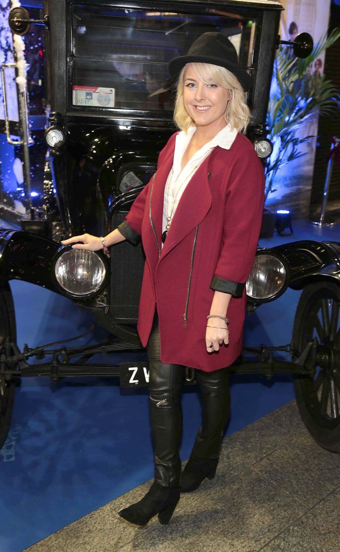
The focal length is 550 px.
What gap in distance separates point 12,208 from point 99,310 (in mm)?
4431

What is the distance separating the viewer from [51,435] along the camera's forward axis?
2.62m

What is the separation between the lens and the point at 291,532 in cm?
205

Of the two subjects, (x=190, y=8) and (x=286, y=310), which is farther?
(x=286, y=310)

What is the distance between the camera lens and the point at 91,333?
3711 mm

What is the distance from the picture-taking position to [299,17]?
22.5ft

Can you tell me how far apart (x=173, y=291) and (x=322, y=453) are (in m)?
1.26

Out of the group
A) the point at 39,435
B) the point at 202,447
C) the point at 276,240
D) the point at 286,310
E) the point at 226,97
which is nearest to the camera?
the point at 226,97

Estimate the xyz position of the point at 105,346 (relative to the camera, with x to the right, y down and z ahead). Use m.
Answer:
(-0.30, 0.32, 2.56)

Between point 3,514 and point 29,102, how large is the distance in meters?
4.71

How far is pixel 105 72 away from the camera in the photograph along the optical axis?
3010mm

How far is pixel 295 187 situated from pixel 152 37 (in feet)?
16.4

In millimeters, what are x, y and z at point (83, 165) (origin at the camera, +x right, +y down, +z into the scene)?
(-465, -597, 2986)

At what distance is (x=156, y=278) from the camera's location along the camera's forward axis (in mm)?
1834

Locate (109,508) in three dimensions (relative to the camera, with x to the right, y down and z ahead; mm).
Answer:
(-234, 900, 2143)

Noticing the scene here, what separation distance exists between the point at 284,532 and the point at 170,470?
51cm

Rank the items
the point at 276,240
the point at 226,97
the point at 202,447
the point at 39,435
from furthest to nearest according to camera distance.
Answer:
1. the point at 276,240
2. the point at 39,435
3. the point at 202,447
4. the point at 226,97

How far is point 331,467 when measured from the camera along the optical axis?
2434 millimetres

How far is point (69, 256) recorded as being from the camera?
7.50ft

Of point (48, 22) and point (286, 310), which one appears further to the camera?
point (286, 310)

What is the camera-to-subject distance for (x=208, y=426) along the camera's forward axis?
2.09 metres

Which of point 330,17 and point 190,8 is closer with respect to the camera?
point 190,8

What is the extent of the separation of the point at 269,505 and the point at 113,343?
1.09 meters
